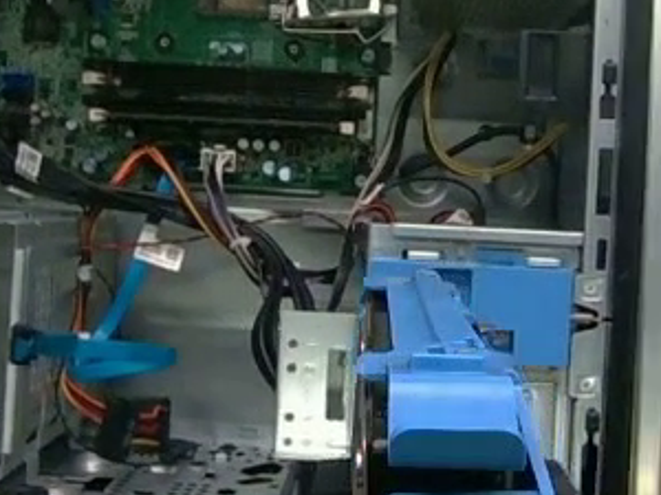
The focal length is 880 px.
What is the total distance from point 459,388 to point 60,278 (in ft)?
1.124

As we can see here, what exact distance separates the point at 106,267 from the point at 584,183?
25.6 cm

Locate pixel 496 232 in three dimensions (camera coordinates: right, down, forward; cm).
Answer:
(6.6, -0.6, 34.8)

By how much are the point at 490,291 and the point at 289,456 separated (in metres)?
0.105

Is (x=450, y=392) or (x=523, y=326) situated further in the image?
(x=523, y=326)

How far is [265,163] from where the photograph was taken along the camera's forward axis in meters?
0.492

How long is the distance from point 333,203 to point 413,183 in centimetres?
4.7

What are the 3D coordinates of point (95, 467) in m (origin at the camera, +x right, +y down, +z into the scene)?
(-0.118, 0.110, 0.459)

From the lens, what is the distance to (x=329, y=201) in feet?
1.663

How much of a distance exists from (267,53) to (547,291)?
233 mm

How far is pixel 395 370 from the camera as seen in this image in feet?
0.444

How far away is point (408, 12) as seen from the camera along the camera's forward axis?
43.3 centimetres

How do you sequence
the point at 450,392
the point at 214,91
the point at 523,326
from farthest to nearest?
1. the point at 214,91
2. the point at 523,326
3. the point at 450,392

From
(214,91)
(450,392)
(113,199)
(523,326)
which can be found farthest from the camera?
(214,91)

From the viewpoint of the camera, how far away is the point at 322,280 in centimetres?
46.5

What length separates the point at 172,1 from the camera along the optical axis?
0.498 meters

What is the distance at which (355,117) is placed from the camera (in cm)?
48.2

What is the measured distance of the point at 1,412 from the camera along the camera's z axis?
1.637ft

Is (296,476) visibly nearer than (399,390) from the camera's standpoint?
No

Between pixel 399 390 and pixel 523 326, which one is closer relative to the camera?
pixel 399 390

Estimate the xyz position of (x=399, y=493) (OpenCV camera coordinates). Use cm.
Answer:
(0.9, 3.2, 11.9)

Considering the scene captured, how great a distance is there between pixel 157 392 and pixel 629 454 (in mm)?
282

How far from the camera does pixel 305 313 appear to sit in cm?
35.9
